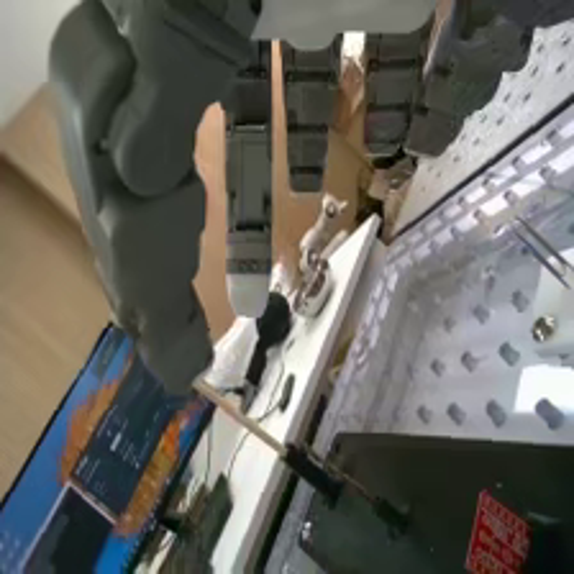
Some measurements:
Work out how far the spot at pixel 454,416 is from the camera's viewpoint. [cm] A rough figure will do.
18 cm
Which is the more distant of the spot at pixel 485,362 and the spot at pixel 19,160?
the spot at pixel 19,160
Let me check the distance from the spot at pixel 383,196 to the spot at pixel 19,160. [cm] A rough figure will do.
259 cm
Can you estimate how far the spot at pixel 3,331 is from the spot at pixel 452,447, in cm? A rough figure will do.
296 cm
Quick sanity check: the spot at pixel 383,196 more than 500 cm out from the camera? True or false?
false
